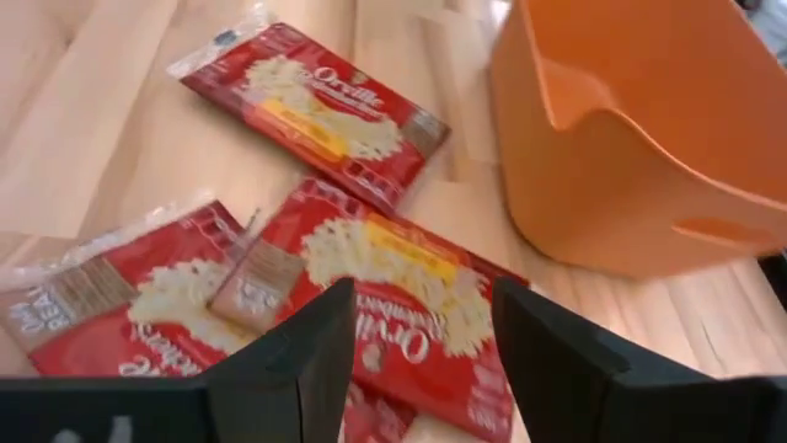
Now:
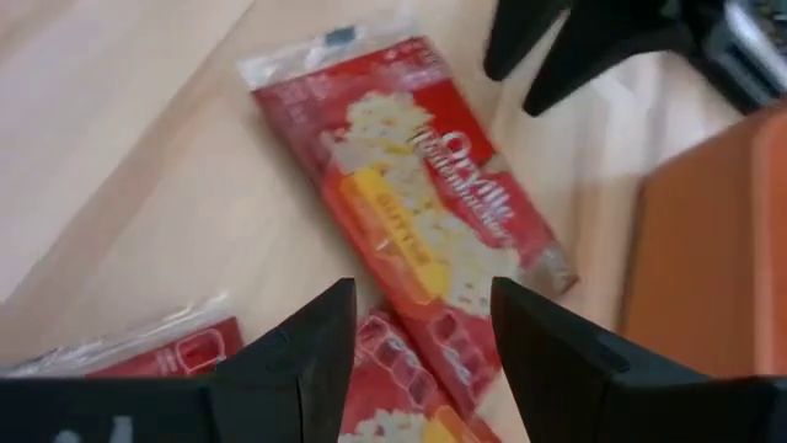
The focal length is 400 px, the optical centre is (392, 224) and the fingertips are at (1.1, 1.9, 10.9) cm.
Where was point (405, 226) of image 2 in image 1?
[307, 123]
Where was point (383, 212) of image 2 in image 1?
[288, 119]
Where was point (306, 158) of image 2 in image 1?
[228, 103]
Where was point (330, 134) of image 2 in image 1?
[238, 88]
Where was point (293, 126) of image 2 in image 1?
[213, 89]
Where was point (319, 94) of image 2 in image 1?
[223, 70]
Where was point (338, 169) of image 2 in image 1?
[250, 103]
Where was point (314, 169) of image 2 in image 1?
[235, 107]
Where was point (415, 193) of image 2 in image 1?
[306, 105]
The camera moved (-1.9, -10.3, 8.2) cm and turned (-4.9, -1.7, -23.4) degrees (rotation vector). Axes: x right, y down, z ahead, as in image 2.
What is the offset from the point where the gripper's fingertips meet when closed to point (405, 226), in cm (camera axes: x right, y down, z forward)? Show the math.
Match in image 1: (307, 123)
Lens distortion: small
Corrected for the turn = (307, 123) rotated by (4.9, 1.7, 23.4) degrees = (372, 63)
Shift in y = 63 - 226 = -163 px
Pixels from centre = 63 - 224 = -161 px
Depth = (focal length × move down - pixels from centre × move ahead) / shift = (400 × (-10.3) - (-161) × 8.2) / (-163) = (-4120 - (-1320.2)) / (-163) = -2799.8 / (-163) = 17.2 cm
Right of the camera = (x - centre x) × depth / focal length = (405 - 392) × 17.2 / 400 = 0.6 cm
Down from the camera = (y - centre y) × depth / focal length = (226 - 224) × 17.2 / 400 = 0.1 cm
From the fingertips = (right, down, depth) - fingertips = (0.6, 0.1, 17.2) - (1.1, 1.9, 10.9) = (-0.5, -1.8, 6.3) cm
If I closed now, would that point be between the fingertips? no
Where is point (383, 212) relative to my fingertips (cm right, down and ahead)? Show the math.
Match in image 1: (288, 119)
Lens distortion: small
Corrected for the turn = (288, 119) rotated by (4.9, 1.7, 23.4) degrees = (356, 52)
Shift in y = 52 - 212 = -160 px
Pixels from centre = 52 - 224 = -172 px
Depth = (focal length × move down - pixels from centre × move ahead) / shift = (400 × (-10.3) - (-172) × 8.2) / (-160) = (-4120 - (-1410.4)) / (-160) = -2709.6 / (-160) = 16.9 cm
Right of the camera = (x - centre x) × depth / focal length = (383 - 392) × 16.9 / 400 = -0.4 cm
Down from the camera = (y - centre y) × depth / focal length = (212 - 224) × 16.9 / 400 = -0.5 cm
From the fingertips = (right, down, depth) - fingertips = (-0.4, -0.5, 16.9) - (1.1, 1.9, 10.9) = (-1.5, -2.4, 6.0) cm
If I closed now, would that point be between the fingertips? no
